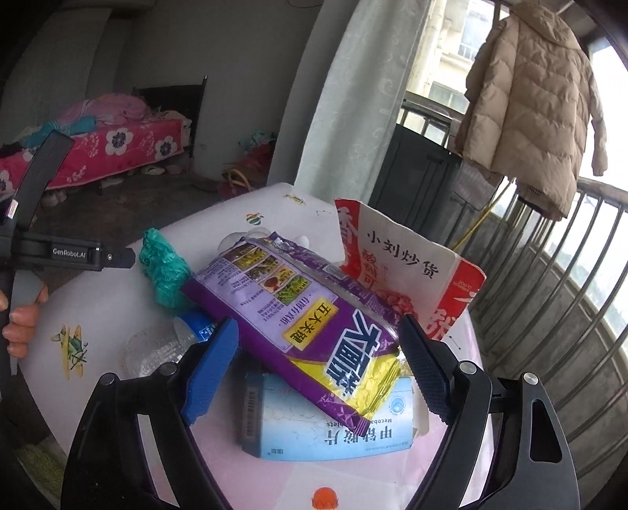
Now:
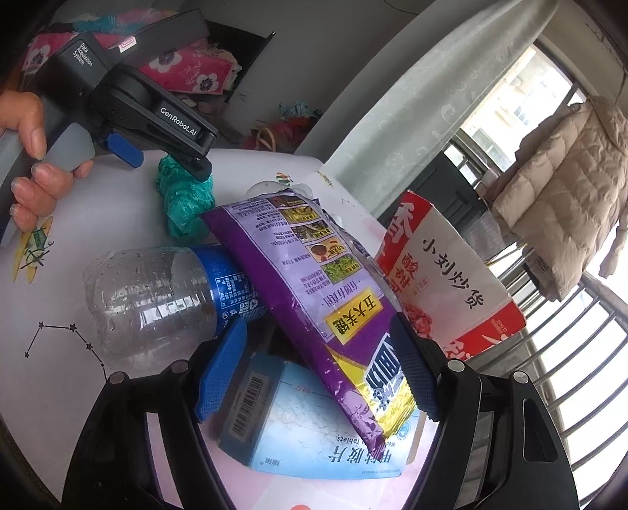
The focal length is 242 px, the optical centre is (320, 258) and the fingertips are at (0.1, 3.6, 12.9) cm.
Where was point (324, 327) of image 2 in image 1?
[283, 342]
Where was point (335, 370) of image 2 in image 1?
[296, 372]
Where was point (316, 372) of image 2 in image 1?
[283, 376]
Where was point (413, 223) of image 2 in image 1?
[354, 222]
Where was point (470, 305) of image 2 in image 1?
[428, 275]
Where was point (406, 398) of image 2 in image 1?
[378, 380]
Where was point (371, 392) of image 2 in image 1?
[333, 381]
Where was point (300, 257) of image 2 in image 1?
[255, 294]
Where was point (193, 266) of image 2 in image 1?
[185, 327]
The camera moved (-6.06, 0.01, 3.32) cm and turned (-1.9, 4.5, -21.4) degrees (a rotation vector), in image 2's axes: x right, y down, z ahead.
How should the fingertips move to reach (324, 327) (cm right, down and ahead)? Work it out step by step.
Match in image 1: (283, 342)
Lens distortion: small
Without the rotation = (283, 342) rotated by (1.9, -4.5, 21.4) degrees = (237, 312)
Parallax in x = 237 - 324 = -87 px
Pixels from centre = 237 - 320 = -83 px
Depth = (focal length * move right - pixels from centre * move ahead) / parallax = (242 * (-6.06) - (-83) * 3.32) / (-87) = (-1466.52 - (-275.56)) / (-87) = -1190.96 / (-87) = 13.7 cm
Right of the camera = (x - centre x) * depth / focal length = (324 - 320) * 13.7 / 242 = 0.2 cm
Down from the camera = (y - centre y) * depth / focal length = (327 - 258) * 13.7 / 242 = 3.9 cm
Offset = (right, down, depth) - fingertips = (0.2, 3.9, 13.7) - (0.1, 3.6, 12.9) = (0.1, 0.3, 0.8) cm
Between the fingers? maybe
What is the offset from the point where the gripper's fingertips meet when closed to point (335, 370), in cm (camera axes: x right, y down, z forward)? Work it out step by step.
Match in image 1: (296, 372)
Lens distortion: too large to triangulate
Depth by eye: about 11.5 cm
Right of the camera: about 0.8 cm
Down from the camera: about 5.8 cm
Offset = (right, down, depth) - fingertips = (0.8, 5.8, 11.5) - (0.1, 3.6, 12.9) = (0.7, 2.2, -1.4) cm
Between the fingers? maybe
